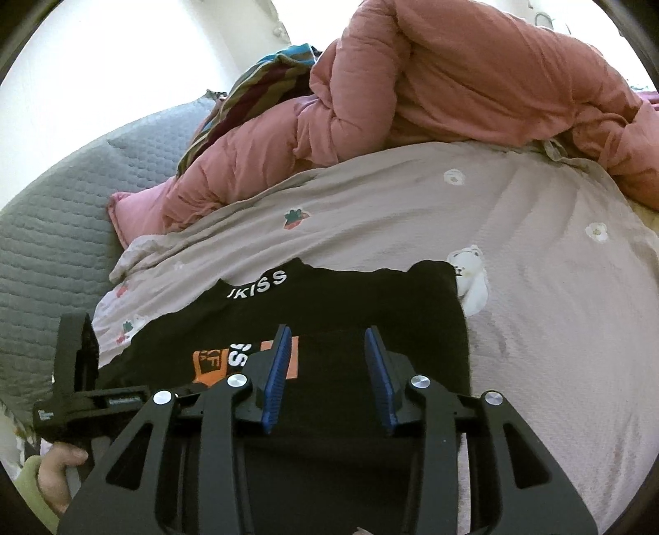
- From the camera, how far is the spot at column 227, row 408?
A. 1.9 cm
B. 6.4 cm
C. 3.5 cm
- B
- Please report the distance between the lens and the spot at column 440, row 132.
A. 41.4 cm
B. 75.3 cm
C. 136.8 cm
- A
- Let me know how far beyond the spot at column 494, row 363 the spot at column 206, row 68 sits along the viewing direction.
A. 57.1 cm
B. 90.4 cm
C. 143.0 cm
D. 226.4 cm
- C
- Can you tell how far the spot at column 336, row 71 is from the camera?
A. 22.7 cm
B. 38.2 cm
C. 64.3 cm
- B
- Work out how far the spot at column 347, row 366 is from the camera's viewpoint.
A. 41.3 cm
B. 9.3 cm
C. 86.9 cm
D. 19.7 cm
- D
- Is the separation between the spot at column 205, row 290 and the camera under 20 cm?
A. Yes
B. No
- B
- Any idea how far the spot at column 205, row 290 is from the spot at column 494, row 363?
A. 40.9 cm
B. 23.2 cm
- A
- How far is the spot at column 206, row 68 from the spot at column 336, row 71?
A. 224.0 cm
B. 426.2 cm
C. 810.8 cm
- A
